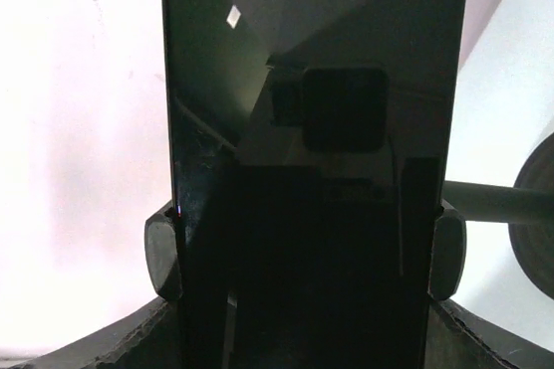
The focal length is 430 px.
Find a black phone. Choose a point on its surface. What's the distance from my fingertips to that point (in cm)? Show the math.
Where the fingertips would meet: pixel (301, 291), depth ≈ 14.9 cm
Black phone: pixel (313, 82), depth ≈ 10.4 cm
Forward = object depth − fingertip depth = 10.4 − 14.9 = -4.5 cm
Right of the fingertips ≈ 0.3 cm
Down from the fingertips ≈ -5.6 cm
Straight-line distance = √(forward² + right² + down²) = √((-4.5)² + 0.3² + (-5.6)²) = 7.2 cm
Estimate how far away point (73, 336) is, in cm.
54.5
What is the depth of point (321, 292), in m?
0.119
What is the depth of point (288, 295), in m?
0.119
